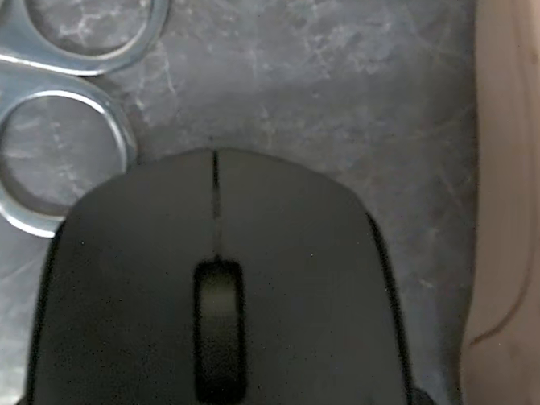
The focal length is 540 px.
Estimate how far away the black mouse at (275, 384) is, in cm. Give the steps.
Real size ~ 5.5 cm
Opposite edges: (27, 384), (410, 384)
Size in pixels = 410 - 27 = 383 px
Distance from the camera = focal length * real size / size in pixels = 540 * 5.5 / 383 = 7.8 cm
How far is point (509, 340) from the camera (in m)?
0.083
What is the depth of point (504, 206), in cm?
8.5
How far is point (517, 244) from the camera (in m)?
0.082
